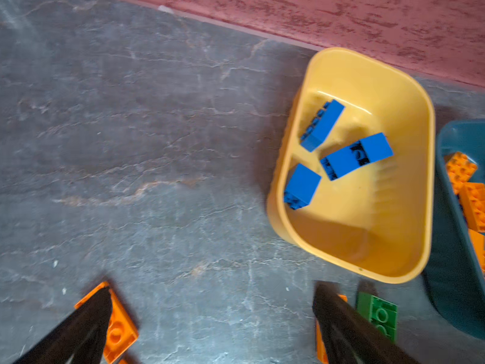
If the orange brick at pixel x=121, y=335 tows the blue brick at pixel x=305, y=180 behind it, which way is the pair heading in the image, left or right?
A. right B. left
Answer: B
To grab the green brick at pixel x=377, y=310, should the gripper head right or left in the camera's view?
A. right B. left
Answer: A
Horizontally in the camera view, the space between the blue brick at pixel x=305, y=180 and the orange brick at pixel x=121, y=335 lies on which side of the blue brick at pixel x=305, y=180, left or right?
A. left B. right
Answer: A
